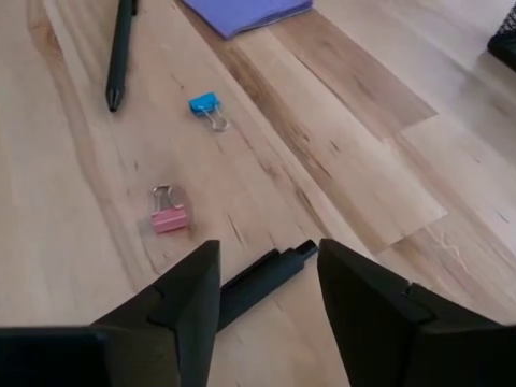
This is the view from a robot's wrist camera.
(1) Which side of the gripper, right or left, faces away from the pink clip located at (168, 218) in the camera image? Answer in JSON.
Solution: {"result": "right"}
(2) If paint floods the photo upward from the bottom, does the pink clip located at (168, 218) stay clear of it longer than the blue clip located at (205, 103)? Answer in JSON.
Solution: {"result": "no"}
